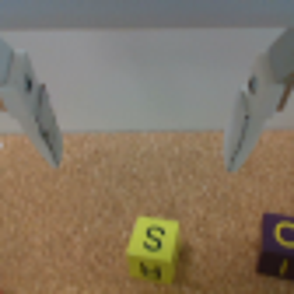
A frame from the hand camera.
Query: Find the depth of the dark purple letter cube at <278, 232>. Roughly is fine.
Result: Roughly 11in from the viewpoint.
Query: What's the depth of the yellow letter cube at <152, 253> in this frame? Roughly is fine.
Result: Around 11in.
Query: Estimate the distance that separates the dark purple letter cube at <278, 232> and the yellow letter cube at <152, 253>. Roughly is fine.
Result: They're about 4in apart.
